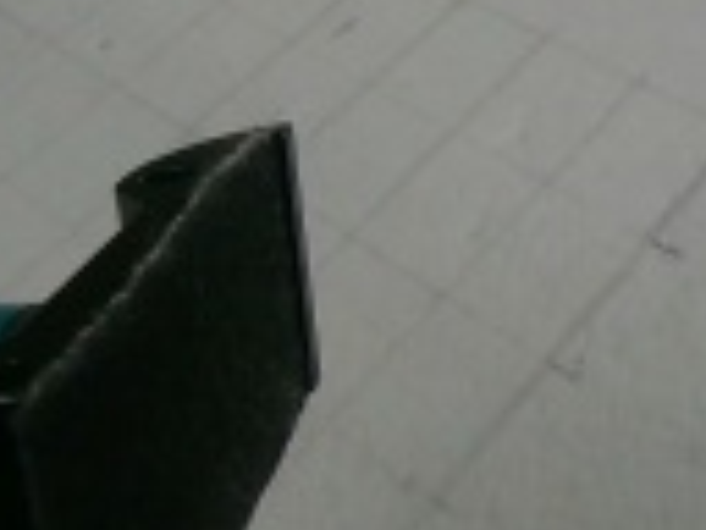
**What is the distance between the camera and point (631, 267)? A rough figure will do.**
17 cm

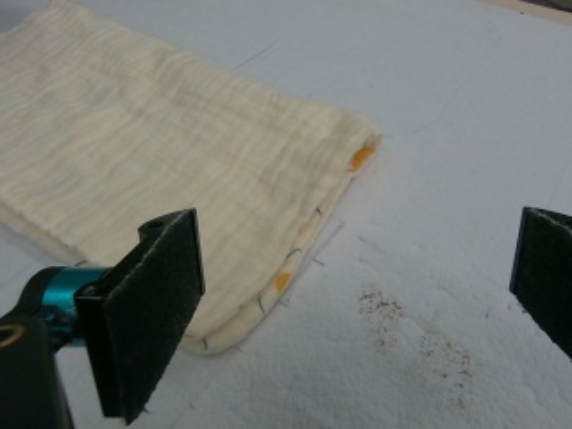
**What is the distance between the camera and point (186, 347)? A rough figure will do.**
15 cm

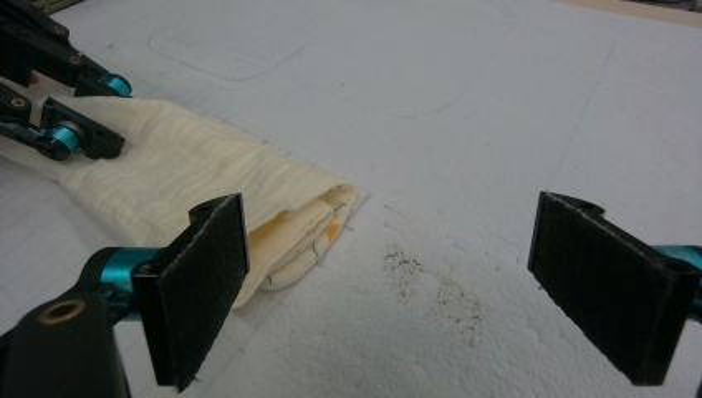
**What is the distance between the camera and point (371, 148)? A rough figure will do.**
21 cm

